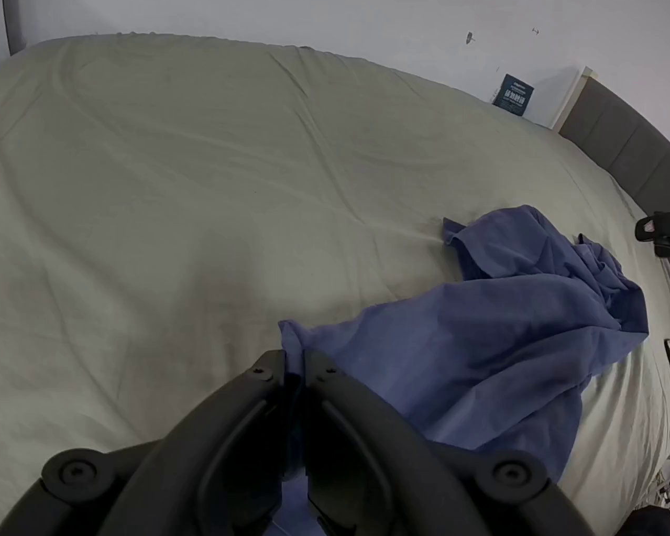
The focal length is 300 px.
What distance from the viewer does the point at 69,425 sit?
0.378ft

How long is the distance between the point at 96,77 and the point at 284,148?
0.386 m

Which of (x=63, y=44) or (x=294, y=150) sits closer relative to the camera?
(x=294, y=150)

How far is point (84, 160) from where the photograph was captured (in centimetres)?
22.0

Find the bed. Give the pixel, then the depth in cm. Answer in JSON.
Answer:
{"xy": [117, 201], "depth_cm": 21.0}

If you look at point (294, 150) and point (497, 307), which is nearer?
point (497, 307)

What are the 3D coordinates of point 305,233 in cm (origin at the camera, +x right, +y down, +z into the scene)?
(-2.5, -3.0, 25.5)

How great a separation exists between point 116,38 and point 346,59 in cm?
64.5

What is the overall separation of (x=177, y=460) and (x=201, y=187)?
9.79 inches

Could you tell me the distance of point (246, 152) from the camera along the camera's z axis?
0.298 meters

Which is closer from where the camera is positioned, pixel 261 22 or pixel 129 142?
pixel 129 142

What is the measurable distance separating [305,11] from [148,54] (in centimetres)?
48.5

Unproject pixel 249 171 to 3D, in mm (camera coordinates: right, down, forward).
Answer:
(-86, -97, 280)

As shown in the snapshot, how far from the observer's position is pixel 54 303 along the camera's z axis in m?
0.148

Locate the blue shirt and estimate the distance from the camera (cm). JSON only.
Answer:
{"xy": [499, 327], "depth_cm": 22.6}

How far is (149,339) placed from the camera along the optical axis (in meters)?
0.165

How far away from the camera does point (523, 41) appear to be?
74.4 centimetres

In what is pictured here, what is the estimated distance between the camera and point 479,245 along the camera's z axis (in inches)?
11.27

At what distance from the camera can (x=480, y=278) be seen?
27.5cm
